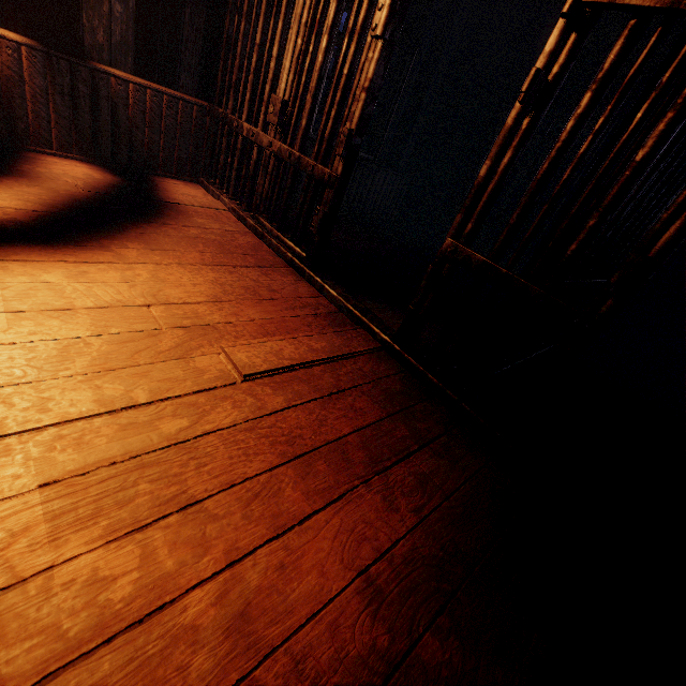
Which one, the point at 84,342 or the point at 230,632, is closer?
the point at 230,632

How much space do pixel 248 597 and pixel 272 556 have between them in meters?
0.13

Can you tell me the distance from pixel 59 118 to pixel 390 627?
14.9ft

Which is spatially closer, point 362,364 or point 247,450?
point 247,450

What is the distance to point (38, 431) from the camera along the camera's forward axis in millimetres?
1168

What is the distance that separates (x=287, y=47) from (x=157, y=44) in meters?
1.44

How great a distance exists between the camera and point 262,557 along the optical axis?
109 centimetres

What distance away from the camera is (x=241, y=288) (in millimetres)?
2469

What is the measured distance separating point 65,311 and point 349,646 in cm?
185

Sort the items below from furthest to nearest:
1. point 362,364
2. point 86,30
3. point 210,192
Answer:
point 210,192
point 86,30
point 362,364

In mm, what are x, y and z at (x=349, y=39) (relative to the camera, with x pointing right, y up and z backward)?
(50, 2159, -2438)

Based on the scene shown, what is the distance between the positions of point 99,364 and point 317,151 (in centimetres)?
229

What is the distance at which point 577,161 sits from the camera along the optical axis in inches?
62.9

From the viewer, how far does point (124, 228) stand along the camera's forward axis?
259cm

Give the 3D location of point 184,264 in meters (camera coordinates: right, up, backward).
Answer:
(-1.14, 0.57, -2.47)

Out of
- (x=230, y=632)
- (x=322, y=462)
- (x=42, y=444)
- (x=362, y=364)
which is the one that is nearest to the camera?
(x=230, y=632)

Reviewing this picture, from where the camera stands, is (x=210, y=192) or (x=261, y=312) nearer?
(x=261, y=312)

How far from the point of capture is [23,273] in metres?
1.78

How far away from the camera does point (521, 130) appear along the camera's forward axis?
173 cm

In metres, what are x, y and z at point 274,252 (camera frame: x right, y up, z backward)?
(-0.65, 0.86, -3.26)

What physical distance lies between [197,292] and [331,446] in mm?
1370

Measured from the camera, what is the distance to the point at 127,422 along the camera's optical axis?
1.31m

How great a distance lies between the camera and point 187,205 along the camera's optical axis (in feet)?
11.4
